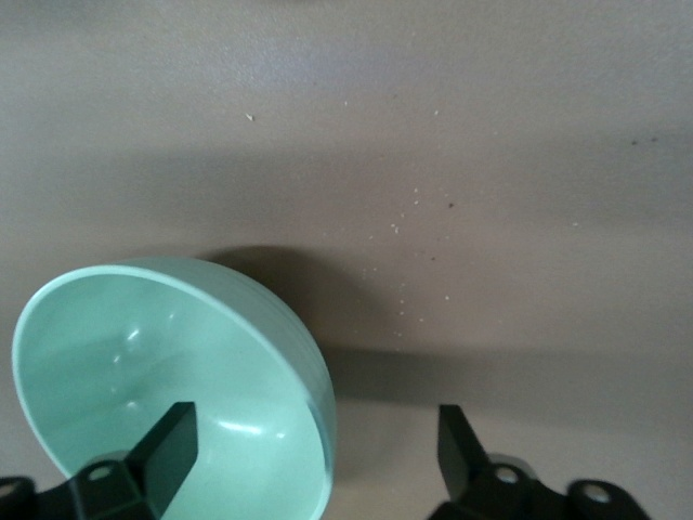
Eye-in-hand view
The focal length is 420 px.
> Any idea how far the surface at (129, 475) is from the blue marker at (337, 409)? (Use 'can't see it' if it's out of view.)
can't see it
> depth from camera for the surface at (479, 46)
Approximately 13.6 centimetres.
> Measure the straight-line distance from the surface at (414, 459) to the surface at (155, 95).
The distance is about 20.3 centimetres.
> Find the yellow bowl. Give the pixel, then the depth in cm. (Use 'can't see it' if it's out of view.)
can't see it
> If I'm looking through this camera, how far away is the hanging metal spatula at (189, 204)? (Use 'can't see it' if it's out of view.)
can't see it
